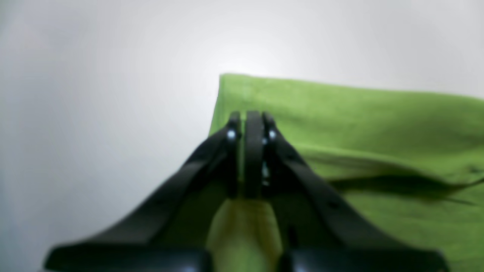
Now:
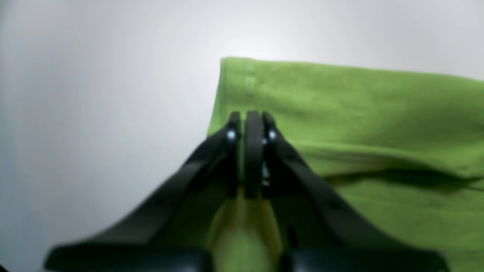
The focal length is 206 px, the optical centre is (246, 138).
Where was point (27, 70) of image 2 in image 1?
[8, 106]
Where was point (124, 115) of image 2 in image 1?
[105, 151]
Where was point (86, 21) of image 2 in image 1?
[69, 57]
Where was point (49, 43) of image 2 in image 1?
[32, 79]
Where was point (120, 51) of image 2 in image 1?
[102, 87]
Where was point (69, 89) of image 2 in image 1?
[50, 125]
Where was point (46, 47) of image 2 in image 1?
[29, 83]
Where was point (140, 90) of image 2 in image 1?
[121, 125]
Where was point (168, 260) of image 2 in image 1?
on the gripper
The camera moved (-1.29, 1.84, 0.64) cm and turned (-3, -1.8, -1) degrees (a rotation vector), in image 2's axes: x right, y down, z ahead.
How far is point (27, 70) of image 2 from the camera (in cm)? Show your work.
In image 1: (8, 106)
Lens distortion: too large to triangulate
Depth ≈ 17.9 cm
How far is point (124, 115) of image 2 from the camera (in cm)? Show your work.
In image 1: (105, 151)
Lens distortion: small
With the camera's turn undone = (105, 151) rotated by (3, 1.8, 1) degrees = (114, 138)
Parallax in y = 138 - 115 = 23 px
Pixels from centre = 138 - 138 = 0 px
Depth = (focal length × move down - pixels from centre × move ahead) / parallax = (206 × 1.84 - 0 × 0.64) / 23 = (379.04 - 0) / 23 = 379.04 / 23 = 16.5 cm
